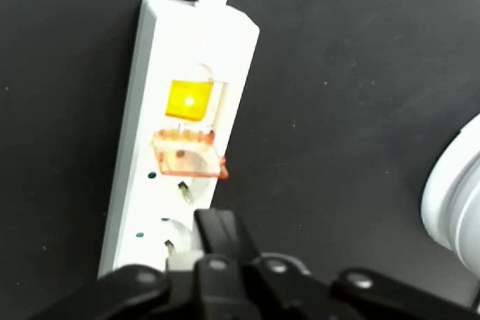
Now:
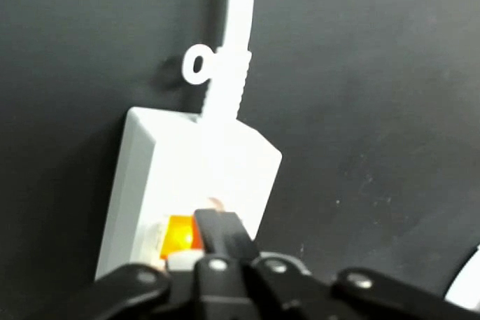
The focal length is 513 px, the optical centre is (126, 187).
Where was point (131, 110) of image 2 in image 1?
[145, 0]
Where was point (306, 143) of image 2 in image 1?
[293, 28]
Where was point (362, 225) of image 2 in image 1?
[349, 105]
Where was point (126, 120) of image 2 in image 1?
[141, 9]
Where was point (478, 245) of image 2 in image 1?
[461, 128]
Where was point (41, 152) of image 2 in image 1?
[74, 33]
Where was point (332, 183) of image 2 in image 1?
[319, 66]
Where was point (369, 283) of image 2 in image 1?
on the gripper
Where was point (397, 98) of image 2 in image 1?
out of view
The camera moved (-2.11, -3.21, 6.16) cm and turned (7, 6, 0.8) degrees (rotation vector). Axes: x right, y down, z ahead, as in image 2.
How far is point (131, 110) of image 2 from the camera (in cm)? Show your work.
In image 1: (145, 0)
Lens distortion: small
Without the rotation = (145, 0) rotated by (-7, -6, -0.8) degrees = (89, 68)
Shift in x = 89 - 131 = -42 px
Pixels from centre = 89 - 126 = -37 px
Depth = (focal length * move right - pixels from centre * move ahead) / shift = (513 * (-2.11) - (-37) * 6.16) / (-42) = (-1082.43 - (-227.92)) / (-42) = -854.51 / (-42) = 20.3 cm
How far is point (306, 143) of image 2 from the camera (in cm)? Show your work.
In image 1: (293, 28)
Lens distortion: small
Without the rotation = (293, 28) rotated by (-7, -6, -0.8) degrees = (230, 96)
Shift in x = 230 - 306 = -76 px
Pixels from centre = 230 - 126 = 104 px
Depth = (focal length * move right - pixels from centre * move ahead) / shift = (513 * (-2.11) - 104 * 6.16) / (-76) = (-1082.43 - 640.64) / (-76) = -1723.07 / (-76) = 22.7 cm
